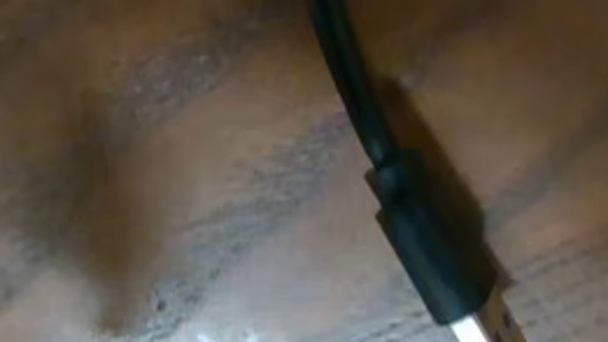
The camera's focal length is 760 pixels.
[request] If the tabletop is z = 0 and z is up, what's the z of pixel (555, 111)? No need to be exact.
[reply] 0.00 meters
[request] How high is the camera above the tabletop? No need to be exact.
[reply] 0.11 meters
